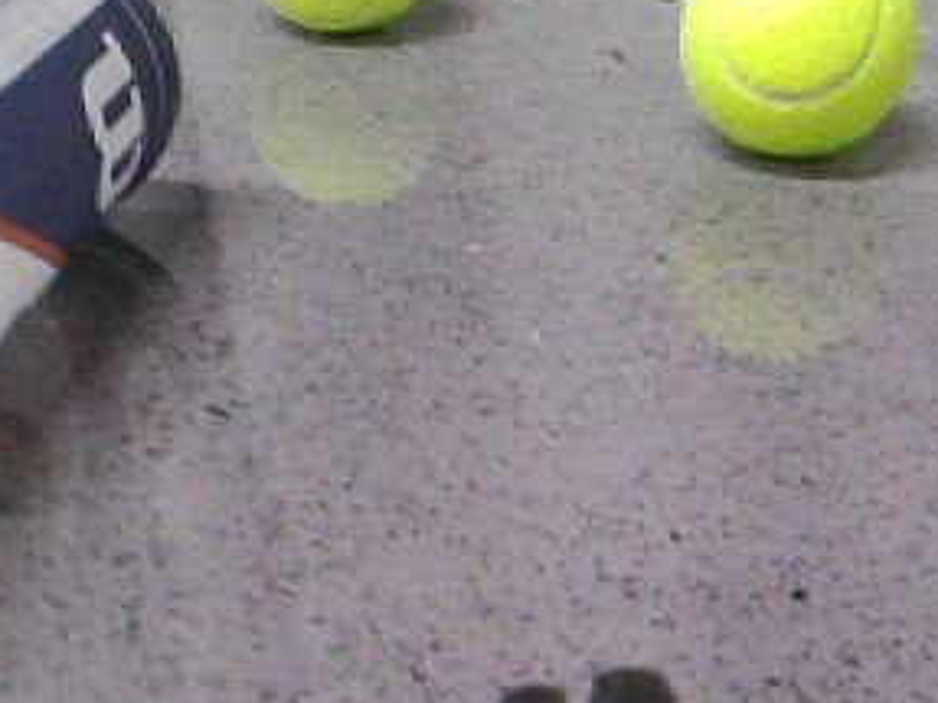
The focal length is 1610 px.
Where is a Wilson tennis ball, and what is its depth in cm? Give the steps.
Position in the image: (799, 37)
Edge pixels: (684, 35), (916, 35)
Span in pixels = 916 − 684 = 232 px
Actual span ≈ 6.4 cm
Distance = focal length × actual span / span in pixels = 1610 × 6.4 / 232 = 44.4 cm
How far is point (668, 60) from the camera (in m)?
0.542
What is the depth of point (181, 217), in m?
0.412
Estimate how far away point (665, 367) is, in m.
0.349
